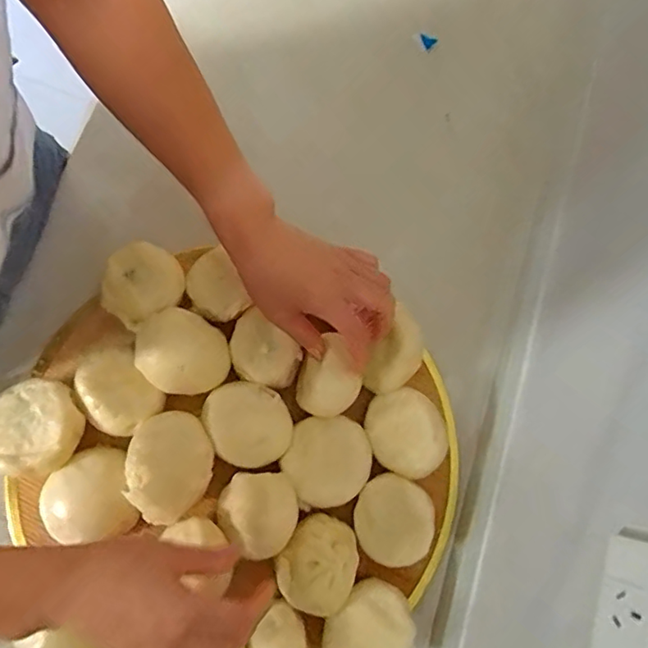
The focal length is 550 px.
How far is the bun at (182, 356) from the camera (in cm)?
49.0
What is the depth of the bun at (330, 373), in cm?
48.1
